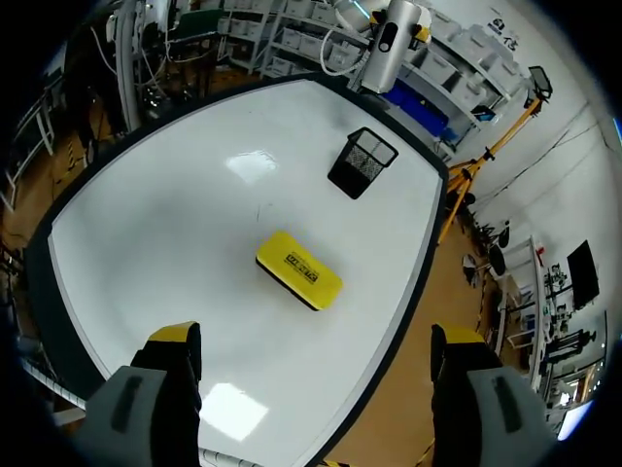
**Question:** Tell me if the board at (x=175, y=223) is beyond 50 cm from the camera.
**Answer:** no

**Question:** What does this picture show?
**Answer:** A wide-angle view past two gripper fingers shows a white table with a yellow eraser and a black mesh holder on it, in a workshop with shelves of bins behind.

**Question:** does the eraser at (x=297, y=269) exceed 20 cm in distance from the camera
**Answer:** yes

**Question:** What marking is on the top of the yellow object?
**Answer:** It has dark printed lettering on its yellow top.

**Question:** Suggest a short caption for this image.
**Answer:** Gripper above a whiteboard-topped table

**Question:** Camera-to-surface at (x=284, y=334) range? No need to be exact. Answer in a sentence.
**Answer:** Seen from the camera, the surface at (x=284, y=334) lies at a depth of 23 cm.

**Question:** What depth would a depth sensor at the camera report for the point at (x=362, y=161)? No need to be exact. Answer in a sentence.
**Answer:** The camera's distance to the point at (x=362, y=161) comes out to 30 cm.

